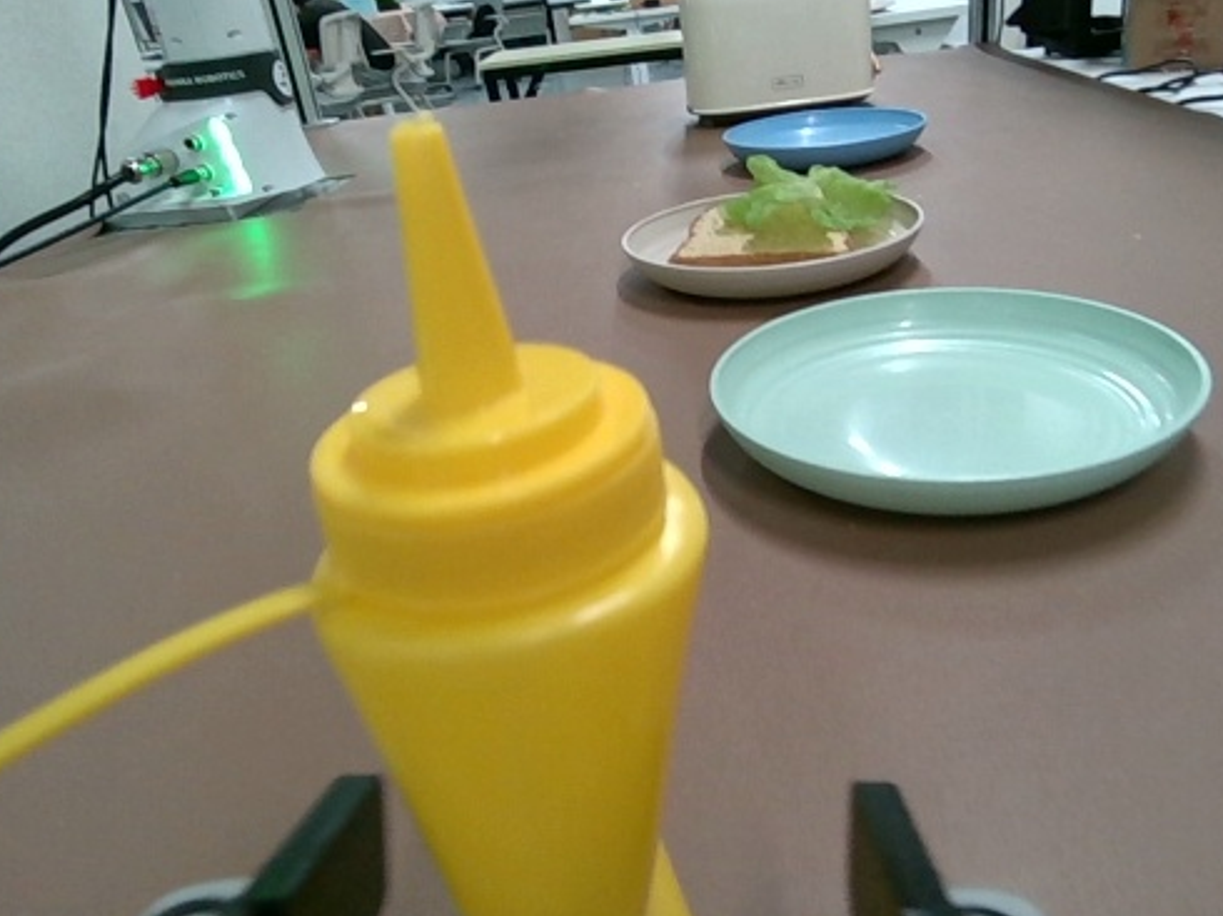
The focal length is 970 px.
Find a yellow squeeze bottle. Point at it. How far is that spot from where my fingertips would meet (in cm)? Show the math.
Where the fingertips would meet: at (623, 814), depth ≈ 16.4 cm
Yellow squeeze bottle: at (507, 577), depth ≈ 9.3 cm
Ahead = object depth − fingertip depth = 9.3 − 16.4 = -7.1 cm
Right of the fingertips ≈ -0.6 cm
Down from the fingertips ≈ -4.9 cm
Total distance = √(ahead² + right² + down²) = √((-7.1)² + (-0.6)² + (-4.9)²) = 8.6 cm
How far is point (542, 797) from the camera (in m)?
0.106
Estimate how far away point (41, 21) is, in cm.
118.1
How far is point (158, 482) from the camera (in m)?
0.445
